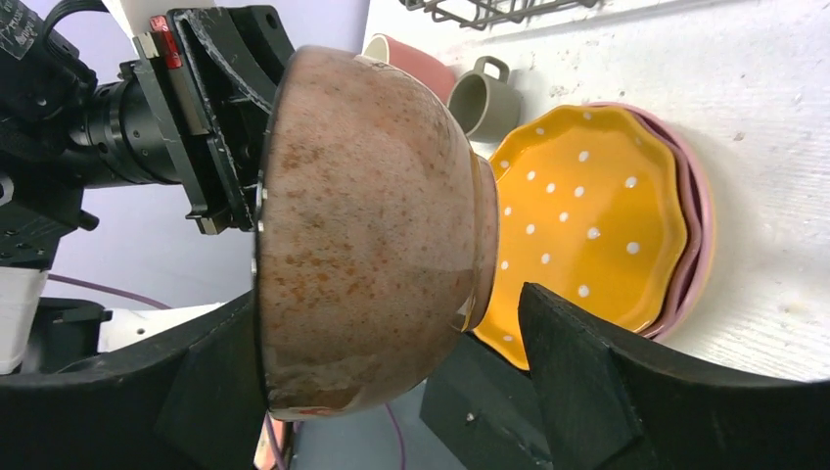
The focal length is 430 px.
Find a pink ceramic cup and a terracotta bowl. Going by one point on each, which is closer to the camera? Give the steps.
Pink ceramic cup: pixel (388, 49), depth ≈ 46.1 cm
Terracotta bowl: pixel (376, 255), depth ≈ 10.1 cm
Comparison: 10.1 < 46.1
Closer: terracotta bowl
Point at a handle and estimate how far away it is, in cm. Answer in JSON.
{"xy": [488, 59], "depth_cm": 41.4}
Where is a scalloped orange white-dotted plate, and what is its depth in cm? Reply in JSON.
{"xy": [592, 242], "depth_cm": 29.2}
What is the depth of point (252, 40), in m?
0.198
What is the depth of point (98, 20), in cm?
58.7
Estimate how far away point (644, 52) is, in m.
0.321
